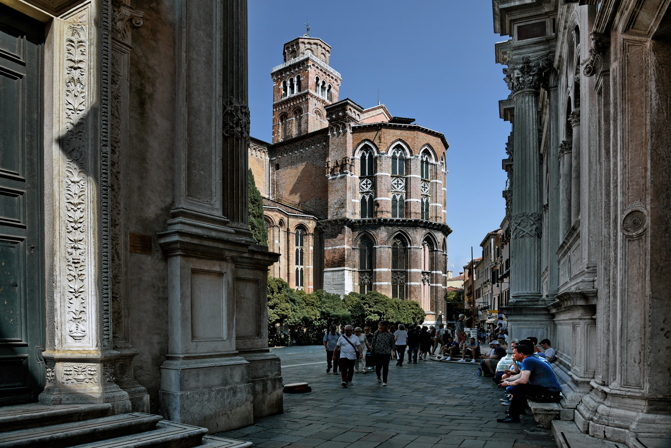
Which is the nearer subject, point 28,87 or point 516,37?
point 28,87

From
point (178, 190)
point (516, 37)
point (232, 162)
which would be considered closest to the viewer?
point (178, 190)

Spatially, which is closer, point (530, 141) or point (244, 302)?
point (244, 302)

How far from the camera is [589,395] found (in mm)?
5918

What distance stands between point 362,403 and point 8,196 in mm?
6462

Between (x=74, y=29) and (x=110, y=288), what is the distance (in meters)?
2.83

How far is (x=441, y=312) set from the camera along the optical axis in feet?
159

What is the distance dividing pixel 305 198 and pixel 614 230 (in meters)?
46.6

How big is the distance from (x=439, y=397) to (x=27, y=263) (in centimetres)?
762

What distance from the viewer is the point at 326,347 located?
16047 millimetres

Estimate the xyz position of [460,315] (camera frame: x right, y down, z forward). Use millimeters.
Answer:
(6909, 5013, 28969)

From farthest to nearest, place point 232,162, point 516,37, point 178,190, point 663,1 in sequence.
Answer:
1. point 516,37
2. point 232,162
3. point 178,190
4. point 663,1

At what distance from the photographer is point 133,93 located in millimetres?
6371

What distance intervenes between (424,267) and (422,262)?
515 mm

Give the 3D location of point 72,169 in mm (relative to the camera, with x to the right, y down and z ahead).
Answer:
(-2743, -565, 5492)

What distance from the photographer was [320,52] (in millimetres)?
65188

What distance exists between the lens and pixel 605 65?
18.6 feet

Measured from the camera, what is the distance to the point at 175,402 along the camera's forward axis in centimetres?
605

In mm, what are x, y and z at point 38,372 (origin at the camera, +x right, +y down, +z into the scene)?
(-3032, 1513, 5367)

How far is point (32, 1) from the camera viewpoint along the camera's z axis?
18.1 feet

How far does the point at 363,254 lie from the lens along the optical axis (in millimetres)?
47438

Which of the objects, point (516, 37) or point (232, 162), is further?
point (516, 37)

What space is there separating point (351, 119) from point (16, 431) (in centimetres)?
4473
